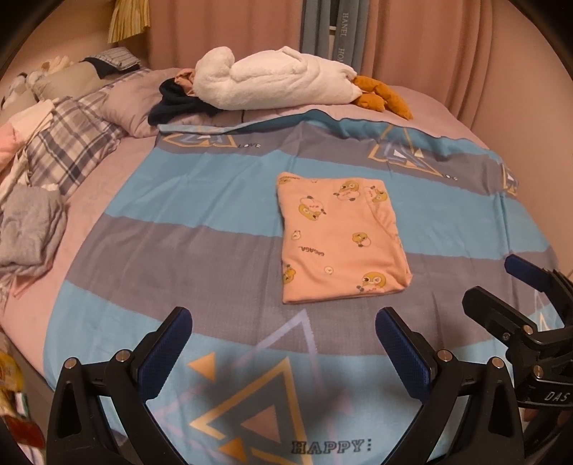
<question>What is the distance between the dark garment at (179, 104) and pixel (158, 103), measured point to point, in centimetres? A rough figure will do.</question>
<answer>19</answer>
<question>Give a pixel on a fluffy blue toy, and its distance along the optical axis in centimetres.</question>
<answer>Fluffy blue toy not found</answer>
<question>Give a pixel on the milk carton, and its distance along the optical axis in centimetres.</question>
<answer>Milk carton not visible</answer>
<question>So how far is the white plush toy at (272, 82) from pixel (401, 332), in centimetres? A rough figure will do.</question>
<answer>62</answer>
